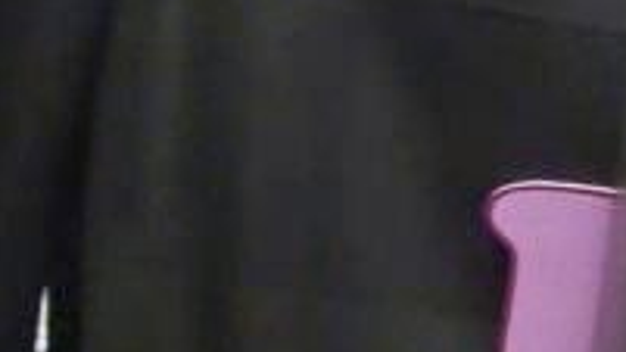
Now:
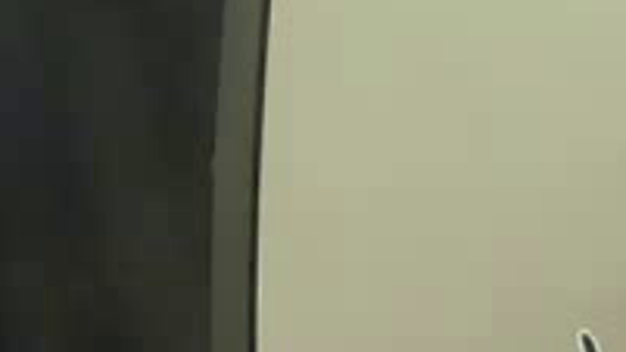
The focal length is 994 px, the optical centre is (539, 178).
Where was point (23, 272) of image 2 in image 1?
[278, 297]
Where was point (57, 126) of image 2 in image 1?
[329, 158]
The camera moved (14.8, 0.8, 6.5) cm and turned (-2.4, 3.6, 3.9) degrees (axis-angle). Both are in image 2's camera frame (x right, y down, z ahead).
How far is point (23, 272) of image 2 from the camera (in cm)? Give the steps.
In image 1: (278, 297)
Lens distortion: too large to triangulate
Estimated depth ≈ 69.3 cm
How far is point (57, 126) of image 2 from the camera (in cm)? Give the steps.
In image 1: (329, 158)
Lens distortion: too large to triangulate
Estimated depth ≈ 68.7 cm
